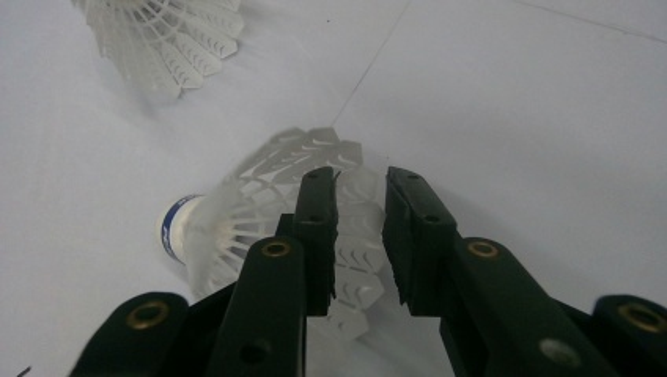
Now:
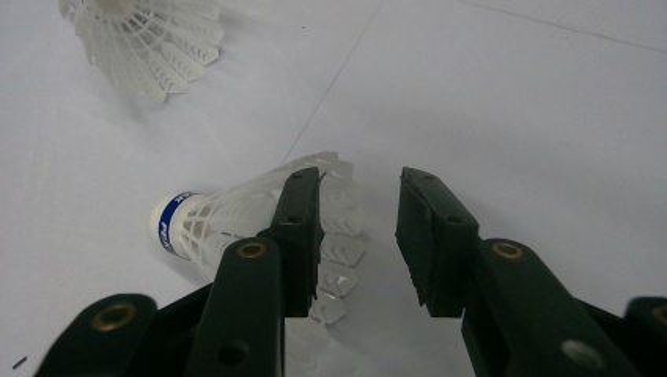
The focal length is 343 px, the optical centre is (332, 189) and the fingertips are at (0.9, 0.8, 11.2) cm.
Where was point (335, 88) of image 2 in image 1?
[362, 88]
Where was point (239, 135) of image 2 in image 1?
[257, 135]
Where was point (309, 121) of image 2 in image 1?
[333, 121]
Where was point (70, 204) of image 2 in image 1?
[76, 204]
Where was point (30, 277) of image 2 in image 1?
[35, 281]
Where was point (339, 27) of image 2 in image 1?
[366, 22]
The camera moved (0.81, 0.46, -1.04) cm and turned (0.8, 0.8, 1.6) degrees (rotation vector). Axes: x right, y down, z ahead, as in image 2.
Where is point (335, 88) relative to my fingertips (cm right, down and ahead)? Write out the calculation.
Same point in image 1: (362, 88)
Lens distortion: small
Without the rotation = (362, 88) rotated by (-0.8, -0.8, -1.6) degrees = (354, 93)
Shift in x = 354 − 335 = 19 px
Pixels from centre = 354 − 332 = 22 px
Depth = (focal length × move right − pixels from centre × move ahead) ÷ shift = (343 × 0.81 − 22 × (-1.04)) ÷ 19 = (277.83 − (-22.88)) ÷ 19 = 300.71 ÷ 19 = 15.8 cm
Right of the camera = (x − centre x) × depth ÷ focal length = (335 − 332) × 15.8 ÷ 343 = 0.1 cm
Down from the camera = (y − centre y) × depth ÷ focal length = (88 − 189) × 15.8 ÷ 343 = -4.7 cm
Offset = (right, down, depth) − fingertips = (0.1, -4.7, 15.8) − (0.9, 0.8, 11.2) = (-0.8, -5.5, 4.6) cm
Would closing now pinch that exact spot? no
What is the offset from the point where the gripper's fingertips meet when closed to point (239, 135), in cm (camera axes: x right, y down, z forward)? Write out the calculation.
Same point in image 1: (257, 135)
Lens distortion: small
Without the rotation = (257, 135) rotated by (-0.8, -0.8, -1.6) degrees = (251, 142)
Shift in x = 251 − 239 = 12 px
Pixels from centre = 251 − 332 = -81 px
Depth = (focal length × move right − pixels from centre × move ahead) ÷ shift = (343 × 0.81 − (-81) × (-1.04)) ÷ 12 = (277.83 − 84.24) ÷ 12 = 193.59 ÷ 12 = 16.1 cm
Right of the camera = (x − centre x) × depth ÷ focal length = (239 − 332) × 16.1 ÷ 343 = -4.4 cm
Down from the camera = (y − centre y) × depth ÷ focal length = (135 − 189) × 16.1 ÷ 343 = -2.5 cm
Offset = (right, down, depth) − fingertips = (-4.4, -2.5, 16.1) − (0.9, 0.8, 11.2) = (-5.3, -3.3, 4.9) cm
Would closing now pinch that exact spot? no
